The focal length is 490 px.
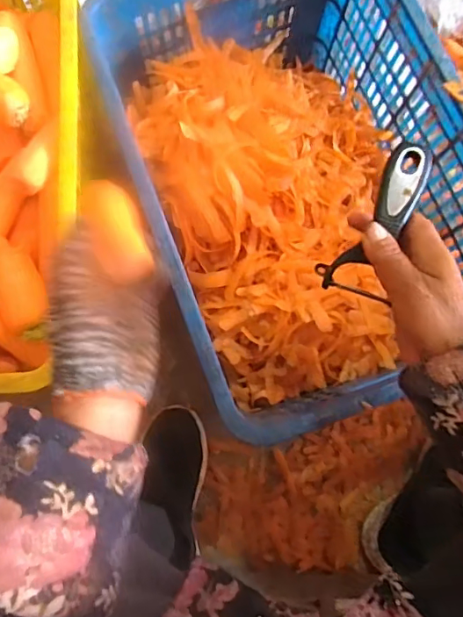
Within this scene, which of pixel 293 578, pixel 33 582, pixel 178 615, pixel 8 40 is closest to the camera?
pixel 33 582

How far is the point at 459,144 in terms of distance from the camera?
519 millimetres

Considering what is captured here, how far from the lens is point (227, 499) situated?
0.724 metres

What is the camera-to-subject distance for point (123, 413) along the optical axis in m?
0.315

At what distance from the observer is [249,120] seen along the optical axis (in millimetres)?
578

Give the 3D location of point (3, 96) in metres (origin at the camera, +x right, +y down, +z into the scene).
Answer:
(-0.233, -0.217, 0.467)

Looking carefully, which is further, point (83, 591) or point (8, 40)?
point (8, 40)

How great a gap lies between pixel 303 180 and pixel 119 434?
0.410 meters

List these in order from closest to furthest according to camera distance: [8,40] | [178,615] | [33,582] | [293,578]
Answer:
1. [33,582]
2. [178,615]
3. [8,40]
4. [293,578]

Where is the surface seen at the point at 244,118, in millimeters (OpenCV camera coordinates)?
(13, -229, 575)

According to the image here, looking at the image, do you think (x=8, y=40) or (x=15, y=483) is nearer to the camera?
(x=15, y=483)

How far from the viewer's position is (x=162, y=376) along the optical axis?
0.729 m

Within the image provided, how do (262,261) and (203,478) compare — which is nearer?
(262,261)

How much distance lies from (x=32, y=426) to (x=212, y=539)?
1.651 ft

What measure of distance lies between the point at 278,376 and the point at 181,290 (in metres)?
0.222

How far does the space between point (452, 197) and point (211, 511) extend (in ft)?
1.723

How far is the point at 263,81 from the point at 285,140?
8.8cm

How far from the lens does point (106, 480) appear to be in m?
0.301

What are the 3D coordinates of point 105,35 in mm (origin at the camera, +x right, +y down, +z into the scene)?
(-144, -312, 527)

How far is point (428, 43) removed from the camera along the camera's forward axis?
19.79 inches

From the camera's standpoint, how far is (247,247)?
607 mm

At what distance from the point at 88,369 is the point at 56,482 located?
66 millimetres

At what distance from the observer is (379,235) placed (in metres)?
0.353
